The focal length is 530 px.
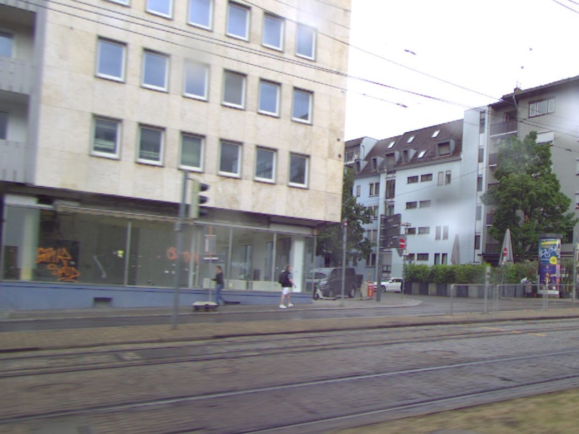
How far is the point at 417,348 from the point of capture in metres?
8.72

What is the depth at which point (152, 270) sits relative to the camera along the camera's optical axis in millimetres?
27229

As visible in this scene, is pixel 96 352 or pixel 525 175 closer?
pixel 96 352

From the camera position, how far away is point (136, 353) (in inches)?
334

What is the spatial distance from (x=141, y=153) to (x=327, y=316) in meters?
10.9

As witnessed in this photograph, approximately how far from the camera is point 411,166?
5654cm

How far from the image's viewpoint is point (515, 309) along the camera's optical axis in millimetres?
16249

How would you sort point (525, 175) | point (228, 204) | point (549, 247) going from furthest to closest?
point (525, 175)
point (549, 247)
point (228, 204)

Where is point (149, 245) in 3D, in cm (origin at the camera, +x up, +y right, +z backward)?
(-139, -685, -2731)

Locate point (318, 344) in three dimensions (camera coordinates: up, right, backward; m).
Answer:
(-2.17, 0.52, -9.29)

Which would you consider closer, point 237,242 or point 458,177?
point 237,242

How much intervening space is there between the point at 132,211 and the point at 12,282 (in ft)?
15.3

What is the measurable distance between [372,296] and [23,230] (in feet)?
54.0

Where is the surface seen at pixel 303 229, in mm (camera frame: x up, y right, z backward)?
(-566, 698, -24501)

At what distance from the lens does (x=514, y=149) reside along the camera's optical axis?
131 feet

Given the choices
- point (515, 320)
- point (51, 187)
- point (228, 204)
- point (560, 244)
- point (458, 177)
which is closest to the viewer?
point (515, 320)

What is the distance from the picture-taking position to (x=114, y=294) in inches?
826

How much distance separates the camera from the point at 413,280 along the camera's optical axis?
41211mm

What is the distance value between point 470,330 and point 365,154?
55.6 metres

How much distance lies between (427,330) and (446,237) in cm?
4228

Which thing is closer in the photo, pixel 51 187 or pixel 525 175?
pixel 51 187

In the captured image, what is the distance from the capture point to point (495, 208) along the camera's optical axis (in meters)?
40.5

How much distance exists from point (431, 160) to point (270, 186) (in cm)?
3512
